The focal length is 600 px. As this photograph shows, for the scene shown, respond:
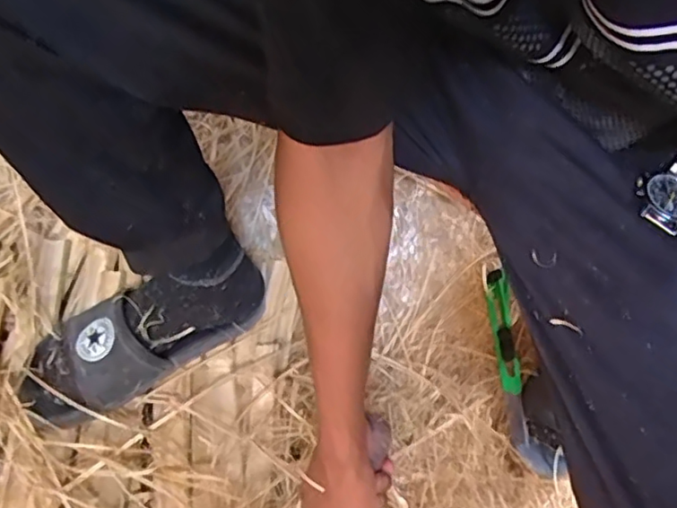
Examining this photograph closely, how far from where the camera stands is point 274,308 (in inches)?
28.25

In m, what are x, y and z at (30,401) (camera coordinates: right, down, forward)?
(-0.298, 0.143, 0.611)

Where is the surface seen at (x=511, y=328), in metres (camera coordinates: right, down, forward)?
(0.204, 0.088, 0.698)

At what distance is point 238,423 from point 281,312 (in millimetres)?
134

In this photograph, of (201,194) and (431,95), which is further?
(201,194)

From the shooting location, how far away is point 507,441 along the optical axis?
0.66 meters

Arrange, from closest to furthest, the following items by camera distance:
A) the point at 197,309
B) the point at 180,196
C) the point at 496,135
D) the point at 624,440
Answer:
the point at 624,440, the point at 496,135, the point at 180,196, the point at 197,309

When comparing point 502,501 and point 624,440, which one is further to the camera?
point 502,501

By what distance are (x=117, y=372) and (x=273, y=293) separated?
0.644 feet

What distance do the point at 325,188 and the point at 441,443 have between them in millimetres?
394

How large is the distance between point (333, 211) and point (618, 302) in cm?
18.3

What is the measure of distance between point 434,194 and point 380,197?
38.3 centimetres

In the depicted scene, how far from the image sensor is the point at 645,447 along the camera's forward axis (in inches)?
13.08

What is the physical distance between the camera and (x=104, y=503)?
2.034 feet

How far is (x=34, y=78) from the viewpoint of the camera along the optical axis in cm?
36.8

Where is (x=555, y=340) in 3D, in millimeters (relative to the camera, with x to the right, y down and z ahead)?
(135, 54, 368)

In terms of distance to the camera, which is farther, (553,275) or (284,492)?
(284,492)

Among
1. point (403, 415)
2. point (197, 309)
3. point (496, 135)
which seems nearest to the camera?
point (496, 135)

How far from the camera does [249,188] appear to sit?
0.78 metres

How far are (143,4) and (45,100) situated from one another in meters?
0.09

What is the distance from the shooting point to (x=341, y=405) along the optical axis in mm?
433

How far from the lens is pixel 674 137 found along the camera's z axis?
0.39 metres

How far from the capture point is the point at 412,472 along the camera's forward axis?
0.65 metres
